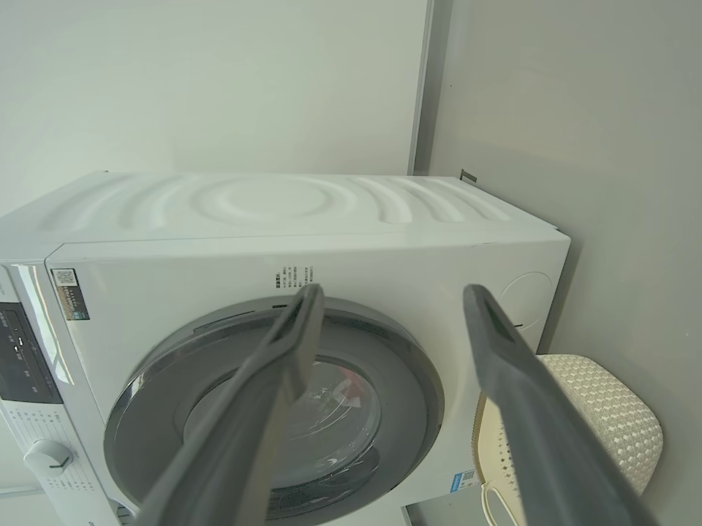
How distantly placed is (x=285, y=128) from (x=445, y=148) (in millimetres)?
443

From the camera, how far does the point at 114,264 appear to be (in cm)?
40.7

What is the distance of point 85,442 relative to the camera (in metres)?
0.487

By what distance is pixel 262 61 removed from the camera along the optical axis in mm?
883

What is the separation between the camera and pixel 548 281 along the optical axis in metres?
0.511

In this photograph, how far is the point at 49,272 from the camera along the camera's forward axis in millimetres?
394

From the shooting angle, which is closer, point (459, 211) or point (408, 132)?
point (459, 211)

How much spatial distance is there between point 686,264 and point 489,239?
9.37 inches

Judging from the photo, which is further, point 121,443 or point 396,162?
point 396,162

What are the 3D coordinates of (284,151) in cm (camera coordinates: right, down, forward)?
(-17.0, -28.9, 97.9)

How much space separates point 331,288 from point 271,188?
267 mm

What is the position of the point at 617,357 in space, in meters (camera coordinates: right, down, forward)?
(0.398, 0.140, 0.498)

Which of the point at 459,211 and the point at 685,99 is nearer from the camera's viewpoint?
the point at 685,99

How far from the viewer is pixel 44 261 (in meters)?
0.391

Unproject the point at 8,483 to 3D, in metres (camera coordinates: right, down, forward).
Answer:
(-1.342, 0.863, 1.383)

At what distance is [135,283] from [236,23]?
694 millimetres

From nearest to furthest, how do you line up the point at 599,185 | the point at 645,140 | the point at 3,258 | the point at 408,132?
the point at 3,258
the point at 645,140
the point at 599,185
the point at 408,132

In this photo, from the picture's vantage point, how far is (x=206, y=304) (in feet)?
1.484

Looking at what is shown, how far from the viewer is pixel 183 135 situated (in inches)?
36.63

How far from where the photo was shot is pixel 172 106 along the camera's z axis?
902 millimetres

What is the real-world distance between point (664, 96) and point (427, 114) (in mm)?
607

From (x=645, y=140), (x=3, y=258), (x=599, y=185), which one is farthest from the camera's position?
(x=599, y=185)

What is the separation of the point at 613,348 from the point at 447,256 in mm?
304
